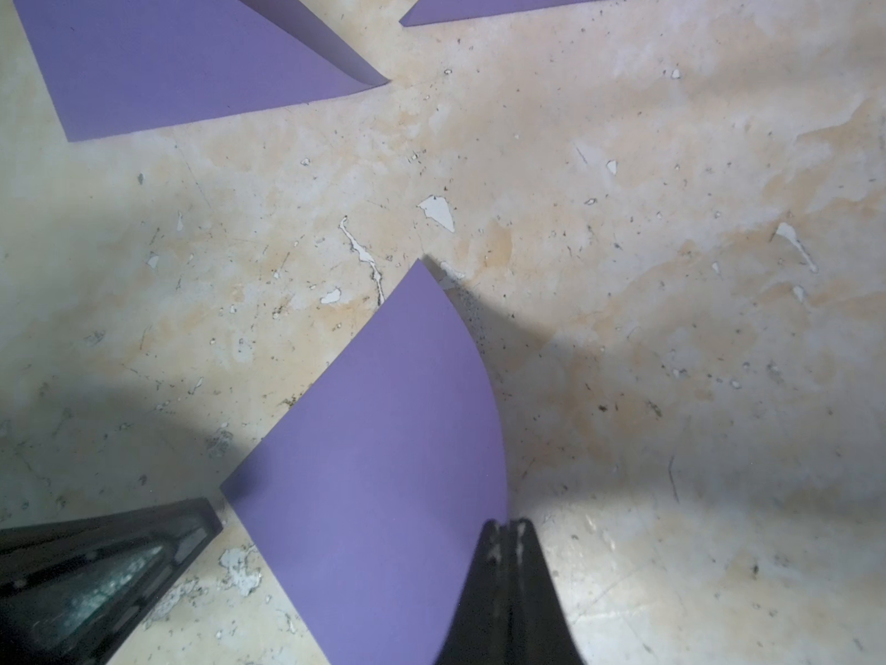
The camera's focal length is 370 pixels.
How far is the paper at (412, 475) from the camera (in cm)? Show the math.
Actual size ≈ 13.0 cm
Edge pixels: (296, 609), (490, 388)
Apparent size = √((490 − 296)² + (609 − 388)²) = 294 px
Depth = focal length × actual size / apparent size = 370 × 13.0 / 294 = 16.4 cm
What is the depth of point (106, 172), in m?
0.217
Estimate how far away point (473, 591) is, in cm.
7.0
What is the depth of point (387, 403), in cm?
16.5
